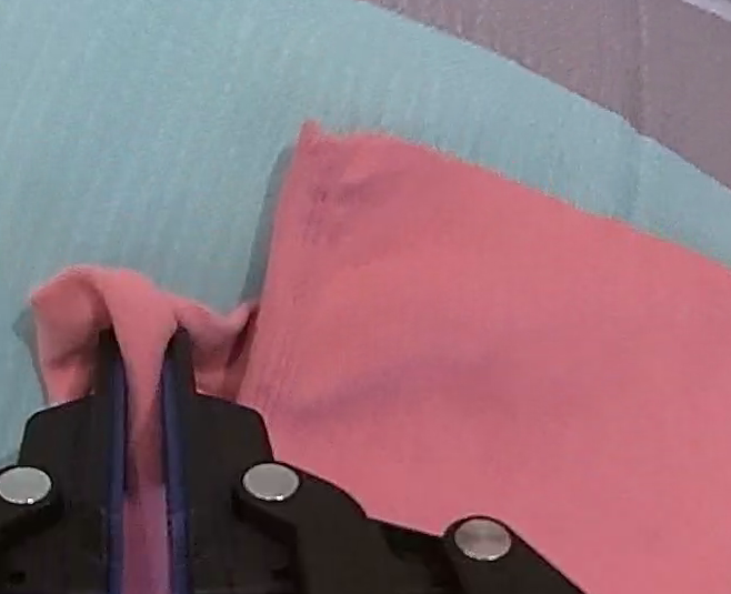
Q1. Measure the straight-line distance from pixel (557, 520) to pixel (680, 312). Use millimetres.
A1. 57 mm.

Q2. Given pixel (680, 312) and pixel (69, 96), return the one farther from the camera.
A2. Pixel (680, 312).

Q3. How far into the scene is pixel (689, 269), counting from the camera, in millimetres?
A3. 159 mm.

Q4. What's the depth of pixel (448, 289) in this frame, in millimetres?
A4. 133 mm.

